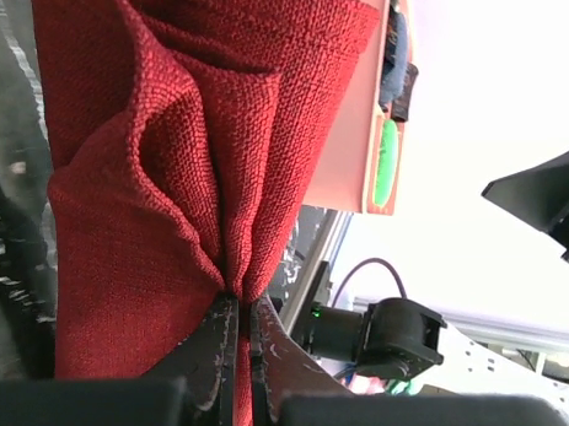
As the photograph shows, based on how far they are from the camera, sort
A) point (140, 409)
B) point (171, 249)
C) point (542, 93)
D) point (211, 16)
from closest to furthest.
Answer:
point (140, 409)
point (211, 16)
point (171, 249)
point (542, 93)

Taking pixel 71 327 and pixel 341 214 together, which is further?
pixel 341 214

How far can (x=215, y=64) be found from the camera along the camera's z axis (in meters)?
0.104

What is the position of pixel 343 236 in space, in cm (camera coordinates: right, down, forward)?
(8.9, 3.7, 74.2)

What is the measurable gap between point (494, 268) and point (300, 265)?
41.2 cm

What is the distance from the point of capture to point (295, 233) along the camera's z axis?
0.522 meters

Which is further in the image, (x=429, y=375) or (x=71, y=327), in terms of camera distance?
(x=429, y=375)

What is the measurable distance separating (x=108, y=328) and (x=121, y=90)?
0.274 feet

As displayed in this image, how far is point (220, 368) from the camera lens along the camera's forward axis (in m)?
0.083

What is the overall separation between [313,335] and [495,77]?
1.355 ft

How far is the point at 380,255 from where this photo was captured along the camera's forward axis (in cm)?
86.1

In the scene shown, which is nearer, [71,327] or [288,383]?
[288,383]

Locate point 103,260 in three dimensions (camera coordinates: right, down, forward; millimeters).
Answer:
(-53, 14, 137)

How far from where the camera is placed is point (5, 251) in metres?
0.164

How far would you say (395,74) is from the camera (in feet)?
1.685

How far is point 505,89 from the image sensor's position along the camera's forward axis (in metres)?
0.657

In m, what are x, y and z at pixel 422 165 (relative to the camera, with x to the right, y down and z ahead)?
(0.209, -0.072, 0.750)

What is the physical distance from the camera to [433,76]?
2.215 ft

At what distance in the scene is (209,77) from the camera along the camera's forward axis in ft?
0.336

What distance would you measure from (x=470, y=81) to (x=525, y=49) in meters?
0.071

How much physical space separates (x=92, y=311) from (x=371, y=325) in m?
0.431

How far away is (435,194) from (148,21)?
718mm

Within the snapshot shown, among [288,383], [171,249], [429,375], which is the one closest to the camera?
[288,383]
